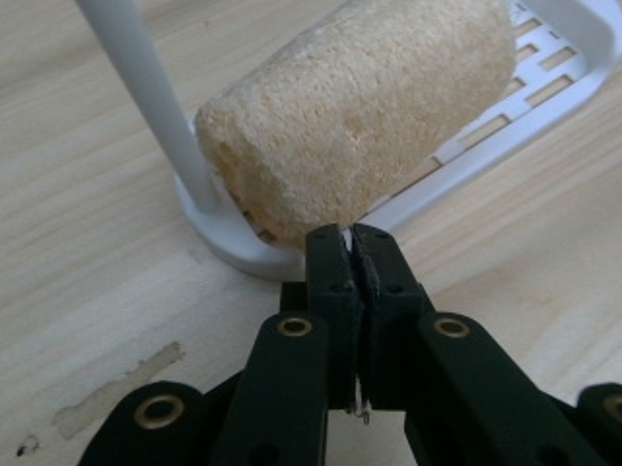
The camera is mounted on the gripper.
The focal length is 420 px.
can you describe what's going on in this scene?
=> a black two-fingered gripper points in from the bottom of the frame, with its jaws together. in front of it, a rough tan cylinder sits on a white slotted tray with an upright post at one end. it's all on a pale wood-grain surface with a worn brownish mark near the lower left.
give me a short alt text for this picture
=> a black gripper reaching toward a tan loofah-like roll resting in a white slotted holder on a wooden surface.
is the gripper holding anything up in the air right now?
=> no, it's not lifting anything
More than 25 cm between the camera and the surface at (611, 274)? Yes or no?
=> no
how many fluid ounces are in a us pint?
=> there are 16 us fluid ounces in a us pint.
Estimate depth: the surface at (255, 319). In cm, please.
=> 12.6 cm
Would you say the white slotted rack at (566, 66) is behind the surface at (35, 311), depth-wise, from the camera's view? Yes or no?
=> yes
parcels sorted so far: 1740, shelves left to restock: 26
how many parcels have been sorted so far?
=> 1740 parcels have been sorted so far.
Judging by depth only, is the surface at (47, 119) nearer to the viewer than the surface at (438, 307)? Yes or no?
=> no
